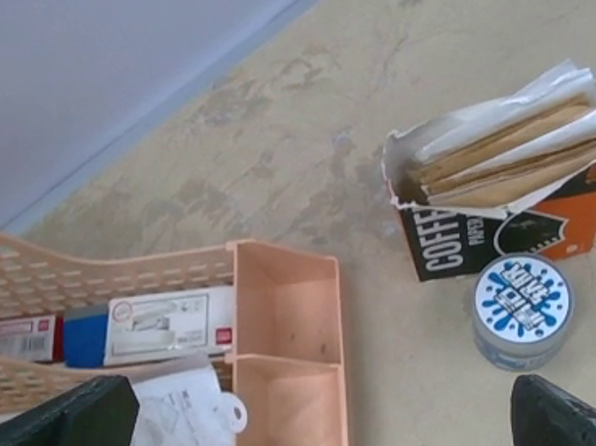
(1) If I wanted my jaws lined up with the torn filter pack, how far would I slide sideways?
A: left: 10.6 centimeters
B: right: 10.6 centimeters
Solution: B: right: 10.6 centimeters
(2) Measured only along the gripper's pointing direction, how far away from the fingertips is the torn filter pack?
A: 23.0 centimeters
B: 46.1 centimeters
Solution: A: 23.0 centimeters
